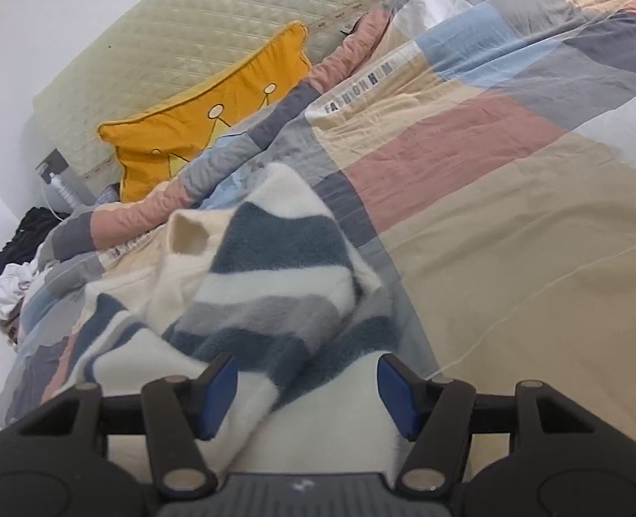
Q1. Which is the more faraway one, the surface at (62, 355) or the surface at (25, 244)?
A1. The surface at (25, 244).

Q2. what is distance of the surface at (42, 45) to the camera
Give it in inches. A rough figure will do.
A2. 41 inches.

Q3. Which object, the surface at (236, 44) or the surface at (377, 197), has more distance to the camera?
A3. The surface at (236, 44).

